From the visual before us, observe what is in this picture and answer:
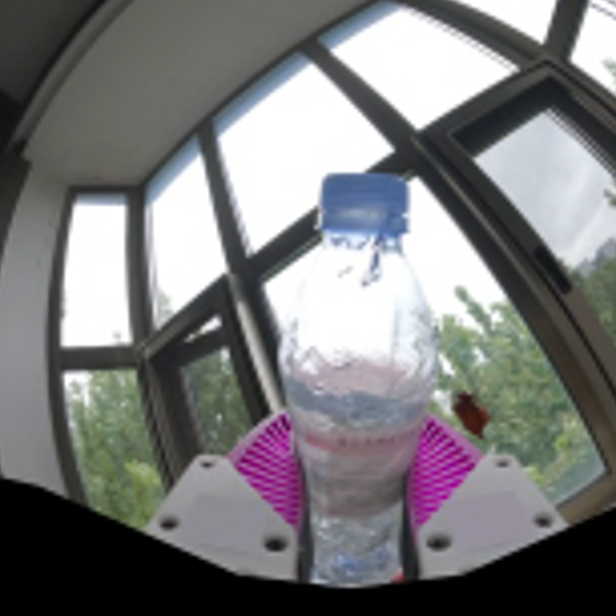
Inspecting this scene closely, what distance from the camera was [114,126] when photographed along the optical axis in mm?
1542

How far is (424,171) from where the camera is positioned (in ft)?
3.059

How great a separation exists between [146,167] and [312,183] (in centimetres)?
129.1

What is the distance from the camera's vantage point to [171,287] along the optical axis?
59.77 inches

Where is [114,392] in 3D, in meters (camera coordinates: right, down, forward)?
(-0.825, 0.375, 1.297)

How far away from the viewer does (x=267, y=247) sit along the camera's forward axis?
1.195 meters

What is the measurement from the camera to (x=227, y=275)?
3.757 ft

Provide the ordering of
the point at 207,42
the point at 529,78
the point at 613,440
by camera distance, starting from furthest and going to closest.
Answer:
1. the point at 207,42
2. the point at 529,78
3. the point at 613,440

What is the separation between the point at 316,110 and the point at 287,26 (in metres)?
0.609

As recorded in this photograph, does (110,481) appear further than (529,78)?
Yes

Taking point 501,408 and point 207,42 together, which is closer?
point 501,408

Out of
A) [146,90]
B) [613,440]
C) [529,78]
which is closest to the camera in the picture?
[613,440]

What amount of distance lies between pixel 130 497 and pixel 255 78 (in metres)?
2.069

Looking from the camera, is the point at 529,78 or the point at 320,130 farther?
the point at 320,130

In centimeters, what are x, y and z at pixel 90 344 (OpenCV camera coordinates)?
(-98.0, 18.8, 134.8)

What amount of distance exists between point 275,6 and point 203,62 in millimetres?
466

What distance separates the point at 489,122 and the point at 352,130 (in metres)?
0.532

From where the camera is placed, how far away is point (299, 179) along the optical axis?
1.260 metres

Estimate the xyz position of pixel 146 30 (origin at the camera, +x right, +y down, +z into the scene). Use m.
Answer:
(-0.814, -1.233, 1.103)

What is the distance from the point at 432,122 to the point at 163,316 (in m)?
1.328

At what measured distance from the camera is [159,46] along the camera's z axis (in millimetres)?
1216

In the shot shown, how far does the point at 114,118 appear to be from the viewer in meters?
1.493

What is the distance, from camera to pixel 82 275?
151.5 centimetres
